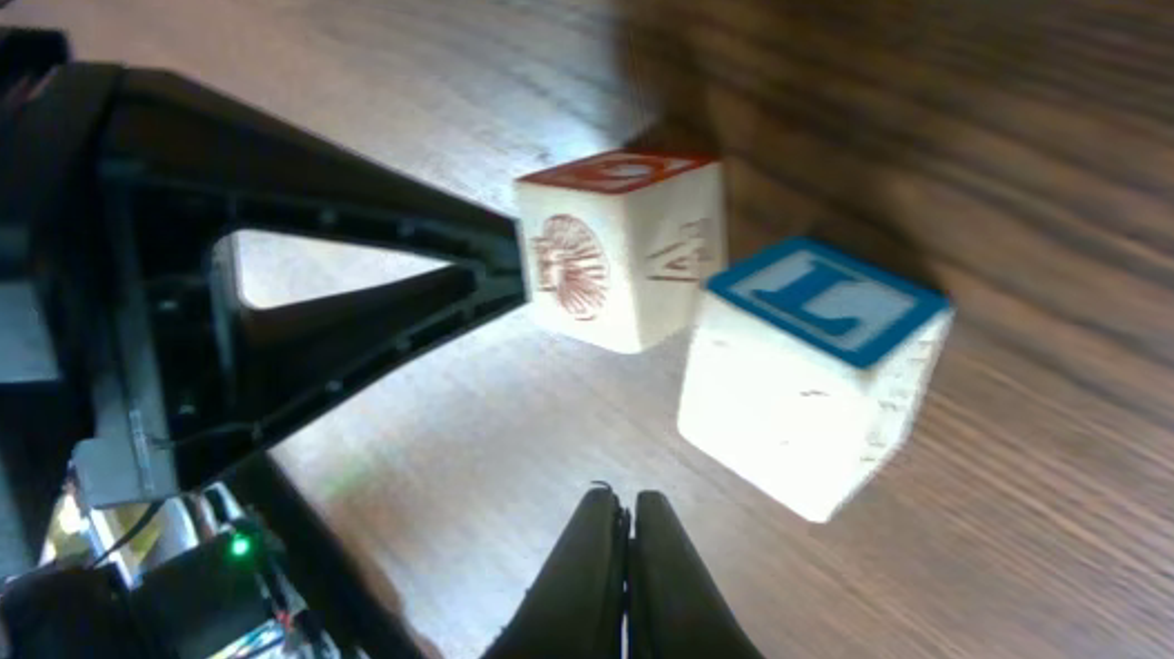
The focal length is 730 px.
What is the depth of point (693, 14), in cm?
13.6
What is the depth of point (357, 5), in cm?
22.0
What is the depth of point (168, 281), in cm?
11.1
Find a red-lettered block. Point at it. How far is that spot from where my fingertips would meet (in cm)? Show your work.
Where the fingertips would meet: pixel (620, 525), depth ≈ 9.5 cm
Red-lettered block: pixel (620, 210), depth ≈ 12.4 cm
Forward = object depth − fingertip depth = 12.4 − 9.5 = 2.9 cm
Right of the fingertips ≈ 0.0 cm
Down from the fingertips ≈ -4.3 cm
Total distance = √(forward² + right² + down²) = √(2.9² + 0.0² + (-4.3)²) = 5.2 cm
